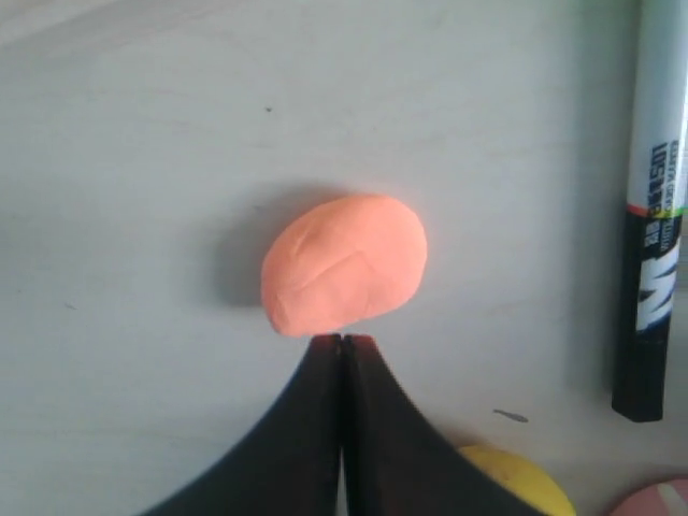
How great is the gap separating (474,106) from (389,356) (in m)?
0.090

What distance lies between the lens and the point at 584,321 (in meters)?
0.183

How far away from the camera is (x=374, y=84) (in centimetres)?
15.8

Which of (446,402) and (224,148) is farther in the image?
(446,402)

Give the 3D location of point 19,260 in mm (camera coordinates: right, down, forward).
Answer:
(-109, 9, 181)

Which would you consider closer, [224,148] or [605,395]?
[224,148]

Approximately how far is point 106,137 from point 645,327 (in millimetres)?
179

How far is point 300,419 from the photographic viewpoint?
0.081 meters

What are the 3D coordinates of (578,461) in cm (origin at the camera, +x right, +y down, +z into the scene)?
(9.0, 8.7, 20.4)

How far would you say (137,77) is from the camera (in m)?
0.159

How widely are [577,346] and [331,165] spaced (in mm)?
107

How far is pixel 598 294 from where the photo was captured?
179mm

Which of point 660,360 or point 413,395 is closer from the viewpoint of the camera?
point 660,360

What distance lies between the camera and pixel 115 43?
0.156 m

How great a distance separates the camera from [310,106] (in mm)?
161

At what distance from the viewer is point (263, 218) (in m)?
0.173

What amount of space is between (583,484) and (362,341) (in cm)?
15.0

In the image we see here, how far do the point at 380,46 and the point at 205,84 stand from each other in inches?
2.09

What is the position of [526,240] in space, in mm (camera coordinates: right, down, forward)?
(60, 2, 173)

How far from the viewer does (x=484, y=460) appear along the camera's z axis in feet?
0.584
